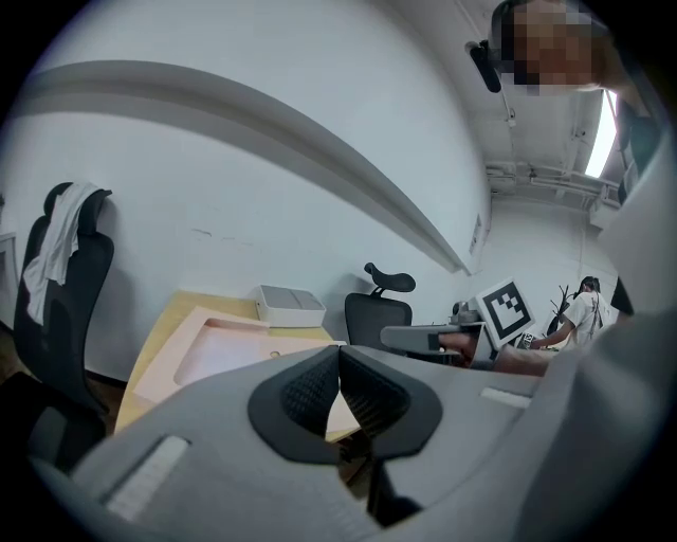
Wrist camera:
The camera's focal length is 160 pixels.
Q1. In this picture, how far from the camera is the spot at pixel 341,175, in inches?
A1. Roughly 29.5 in

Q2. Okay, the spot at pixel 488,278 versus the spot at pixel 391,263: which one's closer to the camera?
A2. The spot at pixel 391,263

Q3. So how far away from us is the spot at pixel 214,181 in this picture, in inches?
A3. Roughly 18.7 in

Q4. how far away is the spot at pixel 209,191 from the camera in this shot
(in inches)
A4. Roughly 18.8 in

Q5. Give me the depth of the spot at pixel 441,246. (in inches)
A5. Roughly 60.8 in

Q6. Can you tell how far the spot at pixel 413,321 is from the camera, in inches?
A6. Roughly 67.4 in

